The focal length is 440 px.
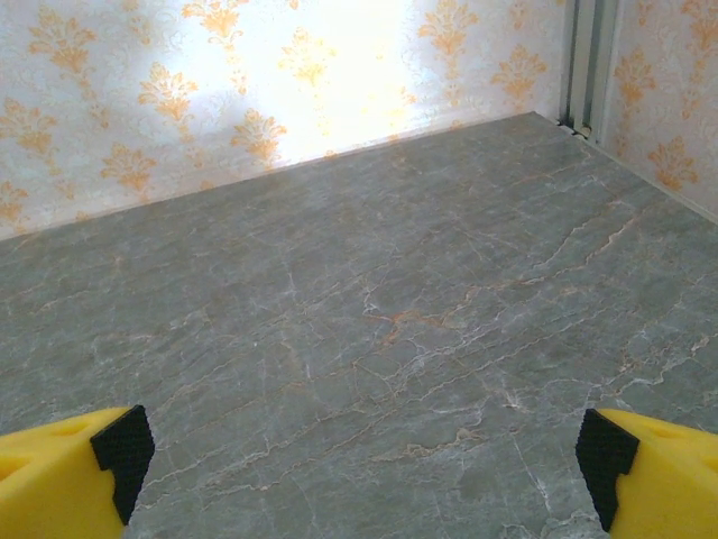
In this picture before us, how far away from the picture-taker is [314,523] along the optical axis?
0.575 ft

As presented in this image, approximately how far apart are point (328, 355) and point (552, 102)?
1.345ft

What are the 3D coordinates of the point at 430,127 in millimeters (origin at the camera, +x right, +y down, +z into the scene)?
(74, -154, 487)

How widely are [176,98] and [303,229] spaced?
7.98 inches

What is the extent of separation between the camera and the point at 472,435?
19.3cm

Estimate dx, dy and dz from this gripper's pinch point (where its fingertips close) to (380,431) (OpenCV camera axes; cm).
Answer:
(0.8, 4.2, 11.0)

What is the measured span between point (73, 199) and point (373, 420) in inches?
17.20

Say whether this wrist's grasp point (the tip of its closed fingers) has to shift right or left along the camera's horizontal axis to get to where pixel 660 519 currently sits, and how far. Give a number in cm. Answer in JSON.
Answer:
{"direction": "right", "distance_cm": 4.8}

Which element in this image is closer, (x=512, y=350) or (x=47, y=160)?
(x=512, y=350)

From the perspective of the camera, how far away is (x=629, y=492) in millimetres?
78

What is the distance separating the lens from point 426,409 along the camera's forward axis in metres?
0.208

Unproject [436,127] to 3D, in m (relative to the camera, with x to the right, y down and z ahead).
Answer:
(0.082, -0.154, 0.488)

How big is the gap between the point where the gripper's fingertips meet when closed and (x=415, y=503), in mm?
103

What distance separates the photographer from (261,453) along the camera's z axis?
0.205 m

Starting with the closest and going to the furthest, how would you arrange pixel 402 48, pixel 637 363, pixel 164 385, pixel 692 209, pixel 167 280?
1. pixel 637 363
2. pixel 164 385
3. pixel 692 209
4. pixel 167 280
5. pixel 402 48

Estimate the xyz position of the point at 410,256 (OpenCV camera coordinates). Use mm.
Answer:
(33, -6, 308)

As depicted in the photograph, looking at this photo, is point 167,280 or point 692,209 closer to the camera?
point 692,209

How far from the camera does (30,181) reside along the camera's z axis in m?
0.452

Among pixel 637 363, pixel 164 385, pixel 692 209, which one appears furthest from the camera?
pixel 692 209

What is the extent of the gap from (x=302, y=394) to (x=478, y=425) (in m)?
0.089

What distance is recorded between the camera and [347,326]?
0.864ft

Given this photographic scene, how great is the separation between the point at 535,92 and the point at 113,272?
46.0 centimetres

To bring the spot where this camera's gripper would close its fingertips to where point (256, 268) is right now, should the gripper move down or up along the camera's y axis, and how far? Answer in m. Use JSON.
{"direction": "up", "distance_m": 0.033}

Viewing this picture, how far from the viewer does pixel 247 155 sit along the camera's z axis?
473mm

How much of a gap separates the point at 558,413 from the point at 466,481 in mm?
52

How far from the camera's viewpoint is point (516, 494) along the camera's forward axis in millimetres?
170

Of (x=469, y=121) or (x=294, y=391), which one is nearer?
(x=294, y=391)
